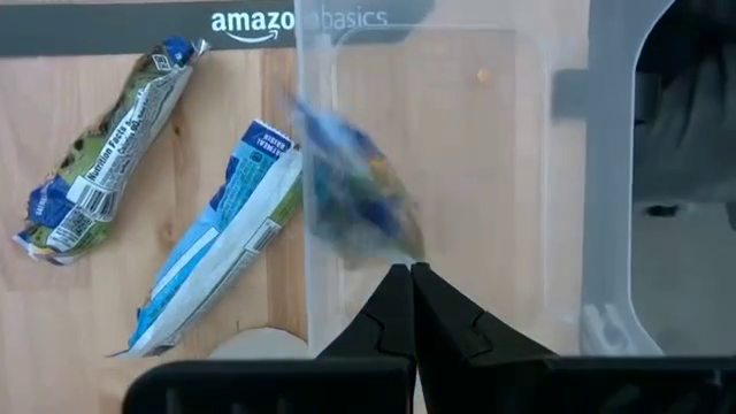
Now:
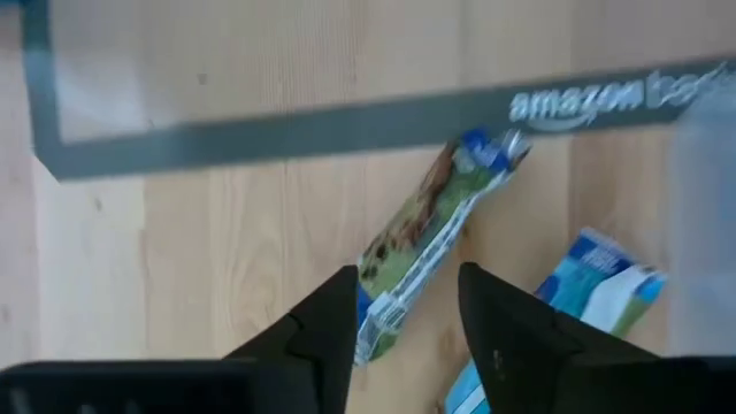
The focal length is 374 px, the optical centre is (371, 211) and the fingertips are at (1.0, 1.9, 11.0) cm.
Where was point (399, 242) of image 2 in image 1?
[94, 129]
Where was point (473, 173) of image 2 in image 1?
[168, 69]
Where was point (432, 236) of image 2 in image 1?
[120, 120]
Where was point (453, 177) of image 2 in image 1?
[147, 71]
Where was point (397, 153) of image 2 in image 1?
[107, 56]
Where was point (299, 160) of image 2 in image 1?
[8, 61]
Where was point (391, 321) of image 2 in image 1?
[94, 206]
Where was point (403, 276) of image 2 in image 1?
[95, 160]
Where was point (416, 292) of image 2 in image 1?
[113, 174]
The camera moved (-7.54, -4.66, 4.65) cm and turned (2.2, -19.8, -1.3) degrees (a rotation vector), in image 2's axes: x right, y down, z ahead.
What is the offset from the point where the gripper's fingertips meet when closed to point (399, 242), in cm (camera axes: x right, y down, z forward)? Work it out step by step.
In image 1: (94, 129)
Lens distortion: small
Corrected for the turn = (94, 129) rotated by (-2.2, 19.8, 1.3) degrees = (261, 152)
Shift in x = 261 − 399 = -138 px
Pixels from centre = 261 − 371 = -110 px
Depth = (focal length × move right − pixels from centre × move ahead) / shift = (374 × (-7.54) − (-110) × 4.65) / (-138) = (-2819.96 − (-511.5)) / (-138) = -2308.46 / (-138) = 16.7 cm
Right of the camera = (x − centre x) × depth / focal length = (399 − 371) × 16.7 / 374 = 1.3 cm
Down from the camera = (y − centre y) × depth / focal length = (242 − 211) × 16.7 / 374 = 1.4 cm
From the fingertips = (right, down, depth) − fingertips = (1.3, 1.4, 16.7) − (1.0, 1.9, 11.0) = (0.3, -0.5, 5.7) cm
Would closing now pinch that exact spot? no
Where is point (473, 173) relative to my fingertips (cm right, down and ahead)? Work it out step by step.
In image 1: (168, 69)
Lens distortion: small
Corrected for the turn = (168, 69) rotated by (-2.2, 19.8, 1.3) degrees = (318, 97)
Shift in x = 318 − 473 = -155 px
Pixels from centre = 318 − 371 = -53 px
Depth = (focal length × move right − pixels from centre × move ahead) / shift = (374 × (-7.54) − (-53) × 4.65) / (-155) = (-2819.96 − (-246.45)) / (-155) = -2573.51 / (-155) = 16.6 cm
Right of the camera = (x − centre x) × depth / focal length = (473 − 371) × 16.6 / 374 = 4.5 cm
Down from the camera = (y − centre y) × depth / focal length = (173 − 211) × 16.6 / 374 = -1.7 cm
From the fingertips = (right, down, depth) − fingertips = (4.5, -1.7, 16.6) − (1.0, 1.9, 11.0) = (3.5, -3.6, 5.6) cm
Would closing now pinch that exact spot? no
